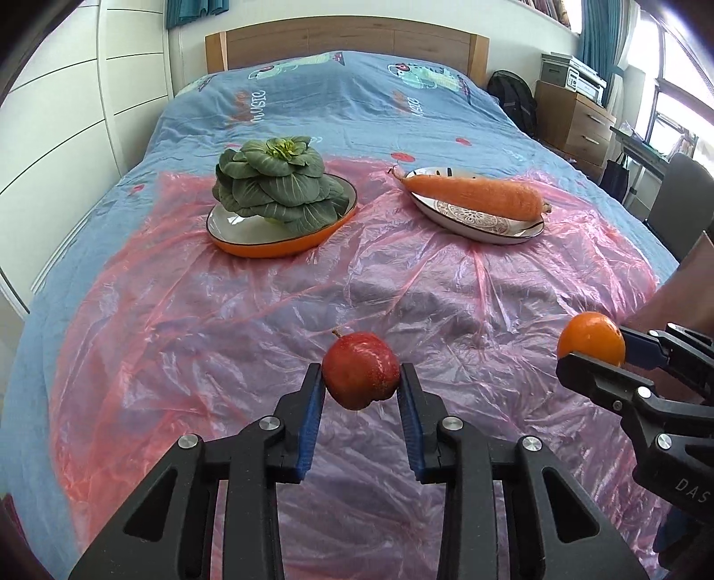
I'd like the distance from the camera to the spot at pixel (480, 250). Answer: 10.0 inches
I'd like the distance from the camera to the spot at pixel (215, 448). Answer: 2.7 inches
I'd like the distance from the camera to the spot at pixel (305, 520). Answer: 4.3 inches
